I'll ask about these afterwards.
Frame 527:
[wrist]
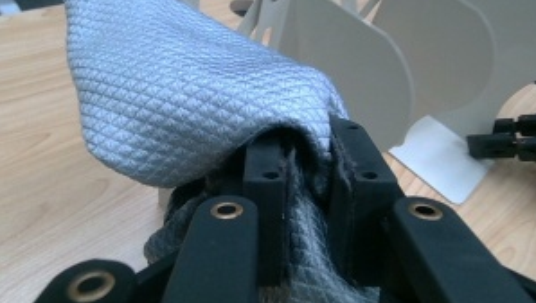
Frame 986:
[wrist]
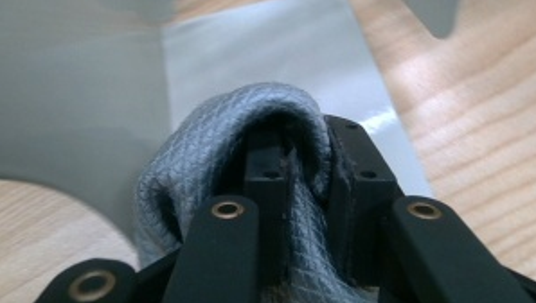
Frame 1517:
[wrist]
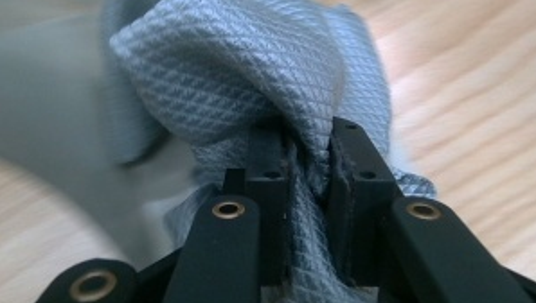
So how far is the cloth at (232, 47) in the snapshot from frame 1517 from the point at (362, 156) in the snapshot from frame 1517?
3.6cm
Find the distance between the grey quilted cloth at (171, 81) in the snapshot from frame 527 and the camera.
9.0cm
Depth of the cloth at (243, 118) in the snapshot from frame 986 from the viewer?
9.5cm
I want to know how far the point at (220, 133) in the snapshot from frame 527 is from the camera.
8.9cm
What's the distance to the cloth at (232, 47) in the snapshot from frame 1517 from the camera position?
8.2cm
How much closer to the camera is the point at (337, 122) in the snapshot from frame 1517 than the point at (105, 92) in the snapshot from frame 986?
6.4cm
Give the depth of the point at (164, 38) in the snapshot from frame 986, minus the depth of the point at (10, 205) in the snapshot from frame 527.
-8.3cm
